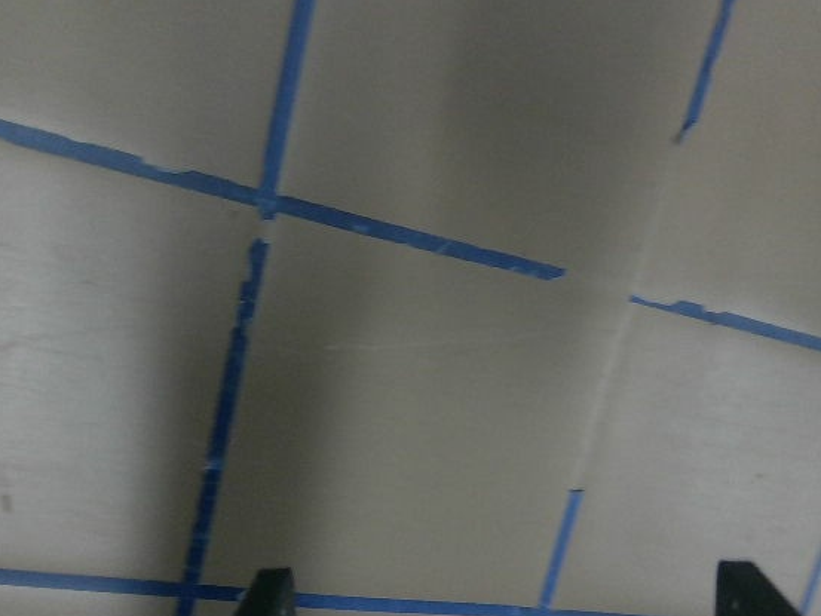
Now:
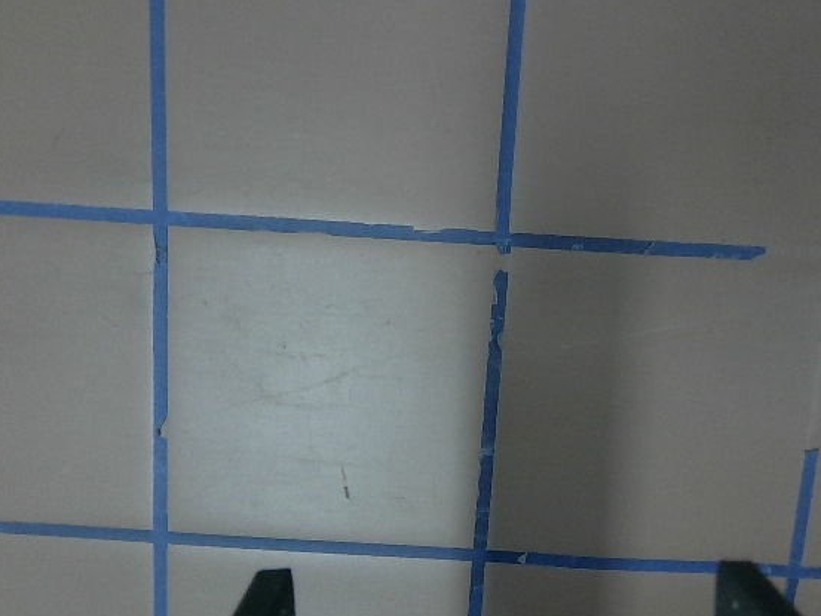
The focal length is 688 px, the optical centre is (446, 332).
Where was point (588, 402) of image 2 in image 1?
[346, 416]
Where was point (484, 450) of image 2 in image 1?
[210, 463]
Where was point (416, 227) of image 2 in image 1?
[147, 161]
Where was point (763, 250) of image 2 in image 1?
[562, 271]
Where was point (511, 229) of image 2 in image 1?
[279, 190]
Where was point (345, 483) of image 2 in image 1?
[3, 490]
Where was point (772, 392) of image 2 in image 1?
[547, 425]
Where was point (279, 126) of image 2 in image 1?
out of view
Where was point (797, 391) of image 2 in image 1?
[572, 426]
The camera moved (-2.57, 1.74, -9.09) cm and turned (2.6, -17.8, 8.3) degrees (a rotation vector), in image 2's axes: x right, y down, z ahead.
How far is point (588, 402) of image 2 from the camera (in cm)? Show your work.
Match in image 1: (346, 416)
Lens distortion: small
Without the rotation = (346, 416) rotated by (-2.6, 17.8, -8.3) degrees = (577, 447)
Shift in y = 447 − 402 = 45 px
Pixels from centre = 447 − 332 = 115 px
Depth = (focal length × move down − pixels from centre × move ahead) ÷ shift = (688 × 1.74 − 115 × (-9.09)) ÷ 45 = (1197.12 − (-1045.35)) ÷ 45 = 2242.47 ÷ 45 = 49.8 cm
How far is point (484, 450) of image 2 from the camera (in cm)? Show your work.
Match in image 1: (210, 463)
Lens distortion: small
Without the rotation = (210, 463) rotated by (-2.6, 17.8, -8.3) degrees = (453, 505)
Shift in y = 505 − 450 = 55 px
Pixels from centre = 505 − 332 = 173 px
Depth = (focal length × move down − pixels from centre × move ahead) ÷ shift = (688 × 1.74 − 173 × (-9.09)) ÷ 55 = (1197.12 − (-1572.57)) ÷ 55 = 2769.69 ÷ 55 = 50.4 cm
